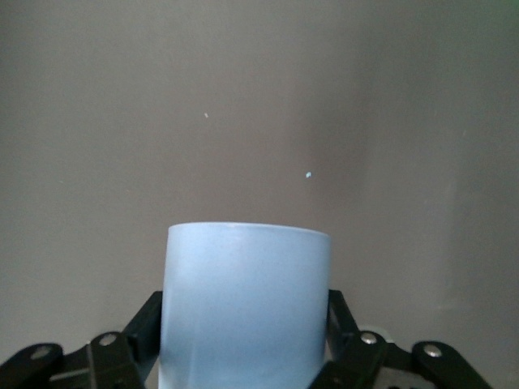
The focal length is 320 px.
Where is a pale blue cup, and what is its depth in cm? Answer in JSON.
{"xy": [246, 297], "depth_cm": 10.8}
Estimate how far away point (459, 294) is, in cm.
43.5
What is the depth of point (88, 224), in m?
0.416
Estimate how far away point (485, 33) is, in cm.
42.2
